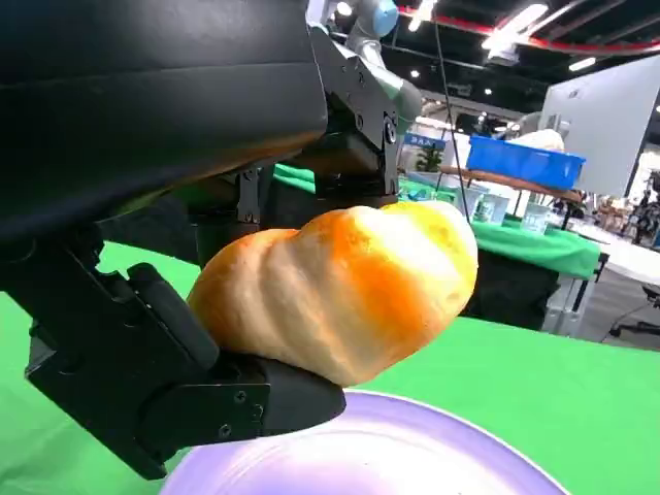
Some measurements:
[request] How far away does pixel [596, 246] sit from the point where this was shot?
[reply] The depth is 75.3cm.
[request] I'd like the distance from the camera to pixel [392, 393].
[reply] Maybe 29.8cm.
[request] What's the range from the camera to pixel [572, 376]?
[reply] 38.1cm or so.
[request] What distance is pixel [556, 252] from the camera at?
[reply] It's about 73.9cm away.
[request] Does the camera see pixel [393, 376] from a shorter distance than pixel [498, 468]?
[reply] no
